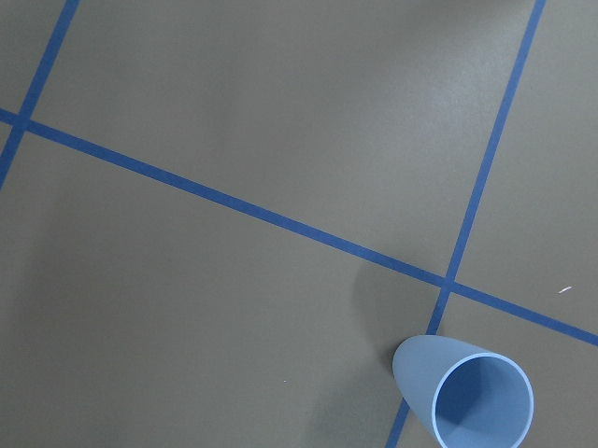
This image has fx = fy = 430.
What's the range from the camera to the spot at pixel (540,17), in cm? approx. 43 cm
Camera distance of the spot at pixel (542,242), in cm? approx. 43 cm
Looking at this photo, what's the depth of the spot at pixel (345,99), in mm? approx. 399 mm
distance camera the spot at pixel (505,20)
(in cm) approx. 42 cm
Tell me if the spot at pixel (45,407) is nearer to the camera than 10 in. no
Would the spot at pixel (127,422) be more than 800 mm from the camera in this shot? no
